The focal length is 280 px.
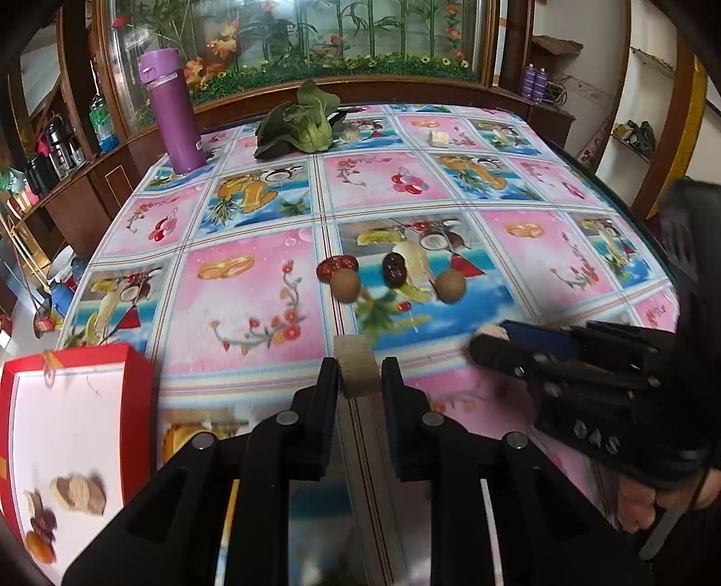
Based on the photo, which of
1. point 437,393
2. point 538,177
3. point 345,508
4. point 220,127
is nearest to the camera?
point 345,508

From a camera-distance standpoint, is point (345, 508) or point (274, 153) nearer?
point (345, 508)

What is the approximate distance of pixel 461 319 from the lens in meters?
0.181

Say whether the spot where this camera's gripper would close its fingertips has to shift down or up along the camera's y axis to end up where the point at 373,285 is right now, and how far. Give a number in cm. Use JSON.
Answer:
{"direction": "up", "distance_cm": 4.3}

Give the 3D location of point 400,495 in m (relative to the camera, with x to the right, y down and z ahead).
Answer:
(0.022, 0.102, 0.114)

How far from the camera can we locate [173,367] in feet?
0.522

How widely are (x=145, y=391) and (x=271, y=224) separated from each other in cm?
18.1

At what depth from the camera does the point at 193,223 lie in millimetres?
257

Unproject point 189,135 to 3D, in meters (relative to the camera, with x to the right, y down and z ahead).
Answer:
(-0.257, -0.248, 0.313)

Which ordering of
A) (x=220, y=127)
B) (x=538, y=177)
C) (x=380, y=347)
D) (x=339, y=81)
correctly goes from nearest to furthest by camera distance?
(x=380, y=347) < (x=538, y=177) < (x=220, y=127) < (x=339, y=81)

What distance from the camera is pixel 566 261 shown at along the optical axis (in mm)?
216

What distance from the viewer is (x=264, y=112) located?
928mm

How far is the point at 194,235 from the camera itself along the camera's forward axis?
0.245m

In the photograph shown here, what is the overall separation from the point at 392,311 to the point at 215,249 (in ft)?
0.551

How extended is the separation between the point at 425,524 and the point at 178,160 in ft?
1.674

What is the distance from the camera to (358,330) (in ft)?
0.583

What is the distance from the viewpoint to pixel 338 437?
0.446 feet

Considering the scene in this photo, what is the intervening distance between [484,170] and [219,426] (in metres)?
0.400

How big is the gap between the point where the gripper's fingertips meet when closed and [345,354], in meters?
0.020

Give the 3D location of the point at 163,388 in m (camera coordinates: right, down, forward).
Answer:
(-0.133, 0.063, 0.149)

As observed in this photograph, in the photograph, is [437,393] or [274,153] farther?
[274,153]

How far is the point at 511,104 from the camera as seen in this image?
3.244ft

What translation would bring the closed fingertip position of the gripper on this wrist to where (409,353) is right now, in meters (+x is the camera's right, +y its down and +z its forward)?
(0.032, 0.000, 0.036)

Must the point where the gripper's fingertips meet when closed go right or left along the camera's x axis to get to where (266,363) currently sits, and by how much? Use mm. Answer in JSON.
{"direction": "left", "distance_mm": 57}

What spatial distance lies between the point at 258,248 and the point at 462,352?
0.181m

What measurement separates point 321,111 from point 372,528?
420mm
